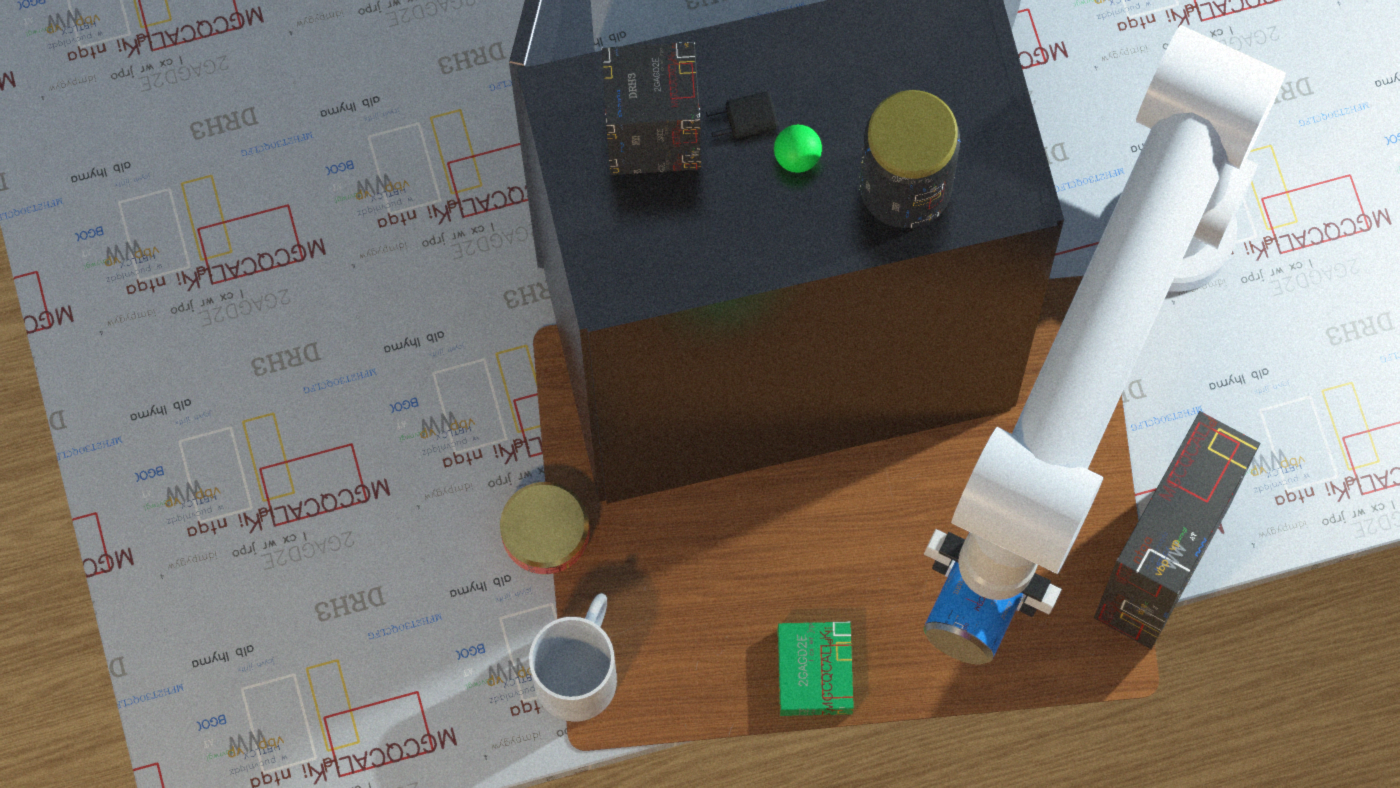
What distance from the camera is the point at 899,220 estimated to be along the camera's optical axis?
328.7 centimetres

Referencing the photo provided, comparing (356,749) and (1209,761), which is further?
(1209,761)

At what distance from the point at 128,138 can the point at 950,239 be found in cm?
100.7

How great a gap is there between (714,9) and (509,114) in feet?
0.764

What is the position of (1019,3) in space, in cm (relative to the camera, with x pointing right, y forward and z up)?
(31.8, 394.3, 38.9)

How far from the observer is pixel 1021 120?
3337mm

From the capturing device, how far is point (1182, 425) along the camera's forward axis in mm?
3846

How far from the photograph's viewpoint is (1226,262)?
12.713ft

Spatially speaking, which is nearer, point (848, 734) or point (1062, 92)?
point (1062, 92)

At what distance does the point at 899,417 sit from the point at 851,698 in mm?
272

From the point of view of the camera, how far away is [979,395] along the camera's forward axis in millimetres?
3767

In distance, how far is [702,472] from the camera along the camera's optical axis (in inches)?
149.46

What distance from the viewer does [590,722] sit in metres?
3.763

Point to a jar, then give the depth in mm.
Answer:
(909,159), 3185 mm

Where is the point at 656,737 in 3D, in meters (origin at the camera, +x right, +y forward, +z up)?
(-0.041, 3.758, -0.326)

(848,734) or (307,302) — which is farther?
(848,734)

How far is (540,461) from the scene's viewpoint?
12.593ft

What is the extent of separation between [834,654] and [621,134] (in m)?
0.719
